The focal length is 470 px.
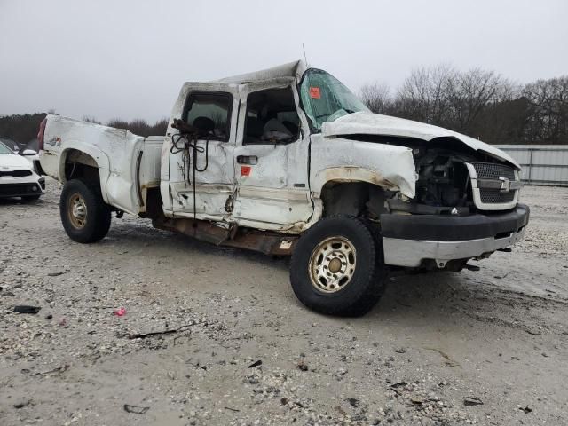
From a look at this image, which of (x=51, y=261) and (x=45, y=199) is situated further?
(x=45, y=199)

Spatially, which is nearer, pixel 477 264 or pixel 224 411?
pixel 224 411

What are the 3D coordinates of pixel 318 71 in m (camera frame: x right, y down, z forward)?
(0.37, -1.52, 5.03)

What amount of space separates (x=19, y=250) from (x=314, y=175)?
4116mm

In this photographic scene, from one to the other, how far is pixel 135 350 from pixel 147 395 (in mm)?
630

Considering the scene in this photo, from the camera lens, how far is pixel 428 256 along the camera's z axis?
3.59 m

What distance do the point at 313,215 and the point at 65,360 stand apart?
251 cm

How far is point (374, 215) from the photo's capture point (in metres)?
4.46

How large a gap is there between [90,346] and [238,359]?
1.08 m

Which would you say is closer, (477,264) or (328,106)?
(328,106)

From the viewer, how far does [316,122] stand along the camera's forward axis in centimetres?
465

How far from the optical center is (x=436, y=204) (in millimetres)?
3824

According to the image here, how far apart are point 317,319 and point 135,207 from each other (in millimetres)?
3067

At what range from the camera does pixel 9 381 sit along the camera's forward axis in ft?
9.36

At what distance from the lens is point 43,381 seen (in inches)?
113

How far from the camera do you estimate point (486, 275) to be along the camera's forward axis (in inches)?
221

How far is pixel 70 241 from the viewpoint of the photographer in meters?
6.71

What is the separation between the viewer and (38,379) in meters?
2.89

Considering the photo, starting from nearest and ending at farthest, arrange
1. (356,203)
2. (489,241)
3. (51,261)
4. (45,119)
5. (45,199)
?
(489,241) → (356,203) → (51,261) → (45,119) → (45,199)

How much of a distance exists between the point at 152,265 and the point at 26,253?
173 cm

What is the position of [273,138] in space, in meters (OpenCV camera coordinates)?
(-0.11, -0.80, 4.99)

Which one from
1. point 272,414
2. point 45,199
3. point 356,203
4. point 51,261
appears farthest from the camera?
point 45,199

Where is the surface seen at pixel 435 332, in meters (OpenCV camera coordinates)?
(1.25, 0.98, 3.86)
